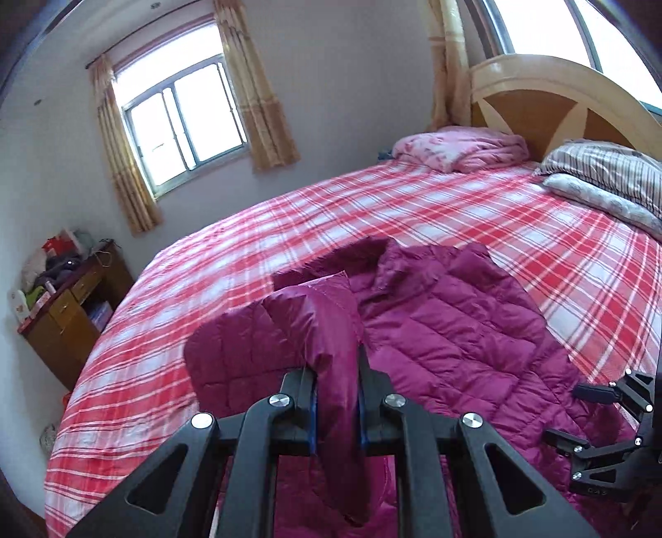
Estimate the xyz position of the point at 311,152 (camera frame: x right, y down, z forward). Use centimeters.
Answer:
(-16.8, -106.6, 184.9)

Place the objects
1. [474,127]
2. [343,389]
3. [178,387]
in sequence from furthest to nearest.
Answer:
[474,127]
[178,387]
[343,389]

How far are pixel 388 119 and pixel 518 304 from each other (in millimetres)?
2148

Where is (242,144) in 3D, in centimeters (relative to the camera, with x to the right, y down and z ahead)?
(-72.2, -113.1, 174.4)

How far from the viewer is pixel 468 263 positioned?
31.4 cm

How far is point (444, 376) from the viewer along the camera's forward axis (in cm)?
22.5

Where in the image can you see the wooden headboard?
(559, 104)

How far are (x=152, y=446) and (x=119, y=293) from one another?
81.89 inches

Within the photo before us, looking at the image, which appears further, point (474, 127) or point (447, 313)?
point (474, 127)

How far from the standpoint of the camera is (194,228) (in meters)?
1.88

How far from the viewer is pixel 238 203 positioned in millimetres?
1906

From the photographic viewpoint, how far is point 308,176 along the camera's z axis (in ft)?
6.36

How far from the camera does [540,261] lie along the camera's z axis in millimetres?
333

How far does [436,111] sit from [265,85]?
123.0 cm

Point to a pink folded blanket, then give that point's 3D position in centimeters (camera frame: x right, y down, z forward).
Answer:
(459, 149), at (49.2, -52.7, 80.3)

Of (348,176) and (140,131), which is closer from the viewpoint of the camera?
(348,176)

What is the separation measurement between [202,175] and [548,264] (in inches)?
84.68

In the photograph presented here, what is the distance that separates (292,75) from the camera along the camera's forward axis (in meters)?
1.49

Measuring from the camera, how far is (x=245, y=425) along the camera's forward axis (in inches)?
2.46

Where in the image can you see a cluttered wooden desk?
[62, 306]

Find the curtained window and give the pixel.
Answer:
(182, 124)
